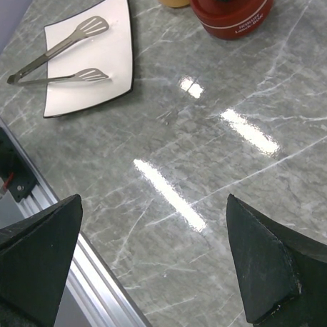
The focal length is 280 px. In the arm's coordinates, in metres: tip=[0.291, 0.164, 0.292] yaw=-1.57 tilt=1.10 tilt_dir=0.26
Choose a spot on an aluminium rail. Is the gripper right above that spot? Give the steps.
Aluminium rail: at (93, 284)
Where the gripper would land: (248, 209)
Offset right in the picture ≈ -0.275 m
Offset up in the picture ≈ -0.134 m
Picture right, in the arm's axes = (cos(yaw), sin(yaw)) = (cos(-1.57), sin(-1.57)) = (0.001, -1.000)
Picture up, in the arm's axes = (-sin(yaw), cos(yaw)) = (1.000, 0.001)
Move = offset right × picture right + offset up × picture up = -0.275 × (0.001, -1.000) + (-0.134) × (1.000, 0.001) = (-0.134, 0.275) m
New position = tip + move = (0.291, 0.164) + (-0.134, 0.275) = (0.157, 0.439) m
Length of the move = √((-0.134)² + 0.275²) = 0.306 m
Lined up (within 0.02 m)? 0.306 ≥ 0.02, so no
